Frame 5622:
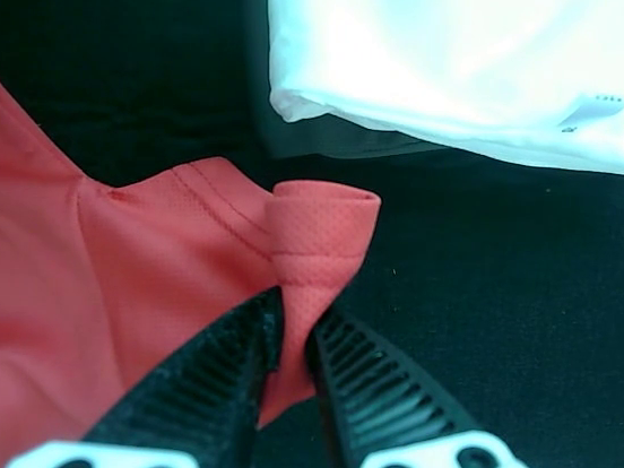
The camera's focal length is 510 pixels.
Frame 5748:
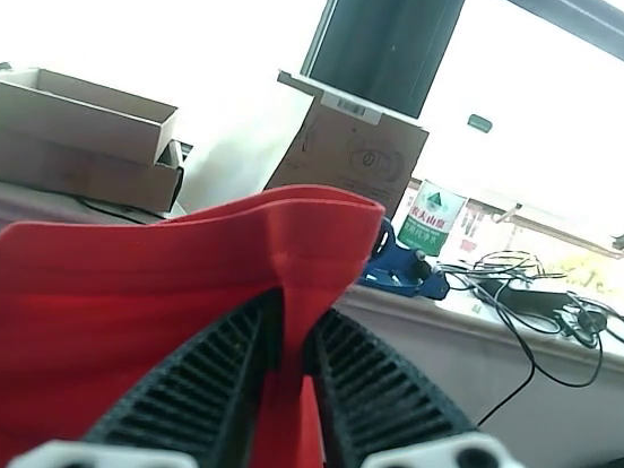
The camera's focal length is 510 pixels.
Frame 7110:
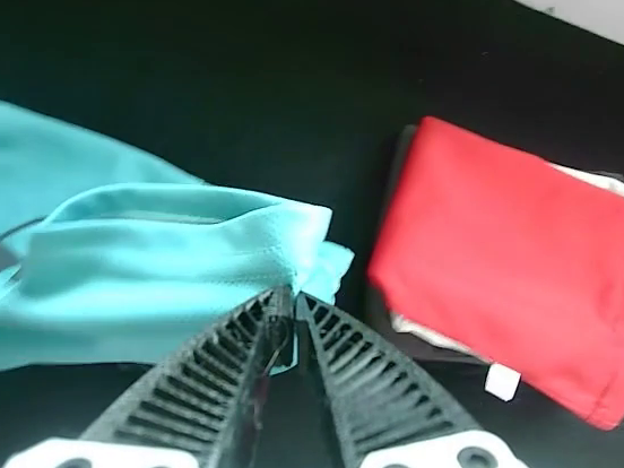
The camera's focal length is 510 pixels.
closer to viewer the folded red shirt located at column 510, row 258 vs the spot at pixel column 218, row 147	The folded red shirt located at column 510, row 258
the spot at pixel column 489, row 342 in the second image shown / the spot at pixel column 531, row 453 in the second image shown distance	22.3 centimetres
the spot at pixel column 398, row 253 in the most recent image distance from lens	27.3 centimetres
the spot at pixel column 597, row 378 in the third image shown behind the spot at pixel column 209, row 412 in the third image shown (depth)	18.9 centimetres
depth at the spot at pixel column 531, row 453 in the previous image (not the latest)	74.2 centimetres
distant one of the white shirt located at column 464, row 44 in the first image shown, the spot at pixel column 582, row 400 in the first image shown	The spot at pixel column 582, row 400 in the first image shown
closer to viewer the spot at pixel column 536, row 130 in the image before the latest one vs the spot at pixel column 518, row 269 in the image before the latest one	The spot at pixel column 518, row 269 in the image before the latest one
